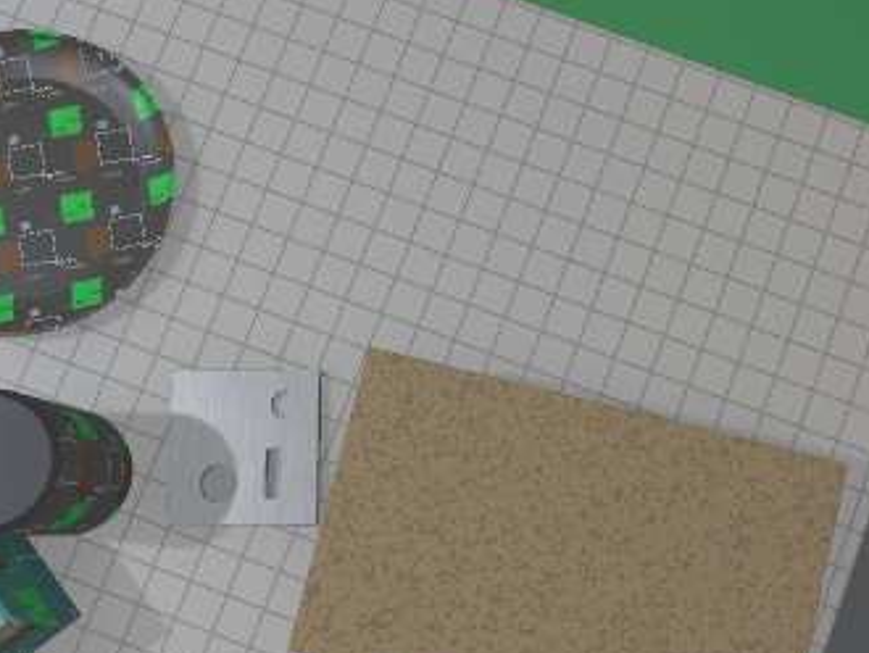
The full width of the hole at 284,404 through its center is 0.6 in.
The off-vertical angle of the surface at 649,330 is 90 degrees.
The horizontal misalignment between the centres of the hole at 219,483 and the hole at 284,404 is 2.3 in.
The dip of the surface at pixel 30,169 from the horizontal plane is 0 degrees.
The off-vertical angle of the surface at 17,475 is 90 degrees.
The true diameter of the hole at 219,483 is 0.9 in.
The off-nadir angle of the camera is 11 degrees.
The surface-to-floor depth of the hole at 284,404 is 0.2 in.
